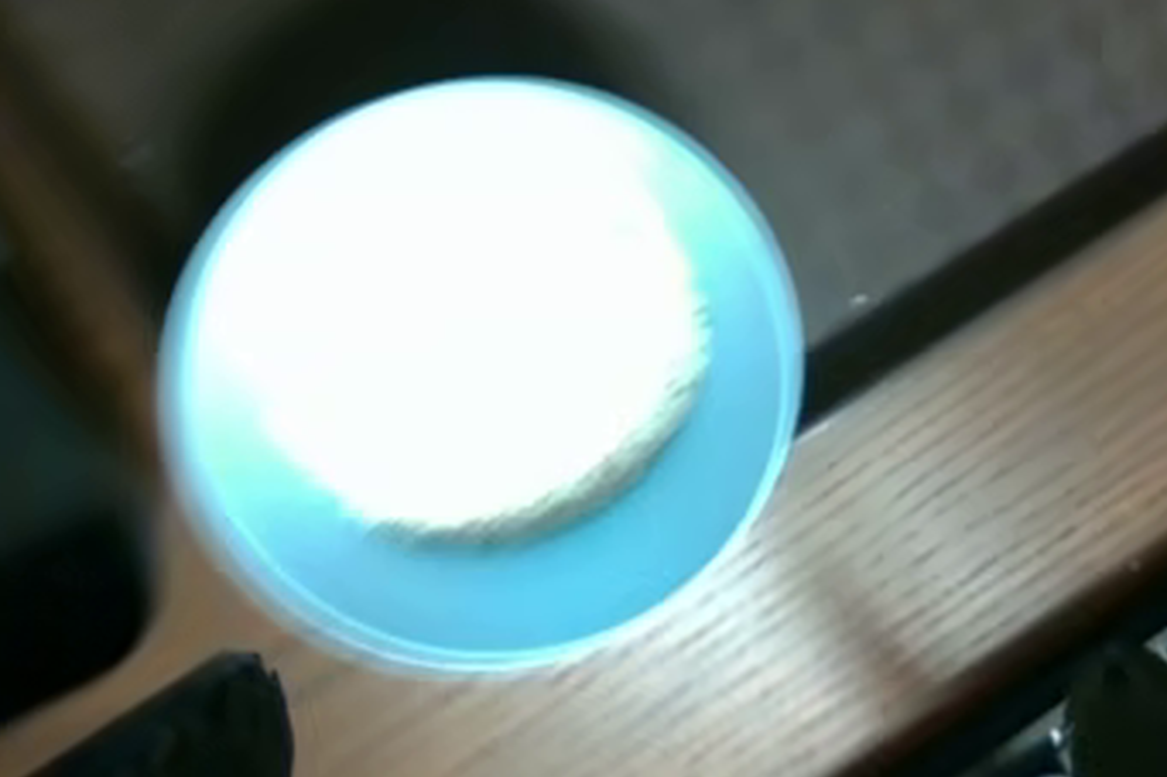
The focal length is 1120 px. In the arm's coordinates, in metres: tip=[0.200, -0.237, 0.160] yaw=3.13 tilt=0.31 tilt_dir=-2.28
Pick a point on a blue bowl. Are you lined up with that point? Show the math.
Blue bowl: at (415, 604)
Where the gripper would land: (526, 314)
Gap right in the image ≈ -0.025 m
Gap up in the image ≈ -0.060 m
Image right, in the arm's axes = (cos(yaw), sin(yaw)) = (cos(3.13), sin(3.13)) = (-1.000, 0.012)
Image up, in the arm's axes = (-sin(yaw), cos(yaw)) = (-0.012, -1.000)
Move = gap right × image right + gap up × image up = -0.025 × (-1.000, 0.012) + (-0.060) × (-0.012, -1.000) = (0.026, 0.060) m
Goal = tip + move = (0.200, -0.237) + (0.026, 0.060) = (0.226, -0.177) m
Length of the move = √(0.026² + 0.060²) = 0.065 m
Lined up (within 0.02 m)? 0.065 ≥ 0.02, so no
